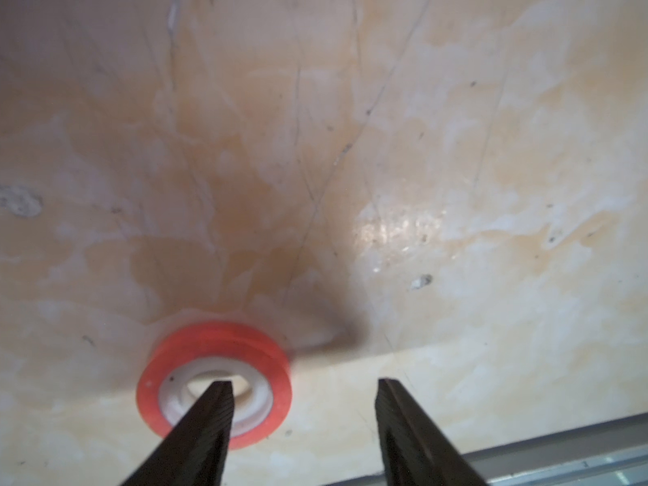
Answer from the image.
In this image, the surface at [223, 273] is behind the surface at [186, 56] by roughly 2.4 centimetres.
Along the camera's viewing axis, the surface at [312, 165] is 7.7 centimetres out.
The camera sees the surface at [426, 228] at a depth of 9.2 centimetres.
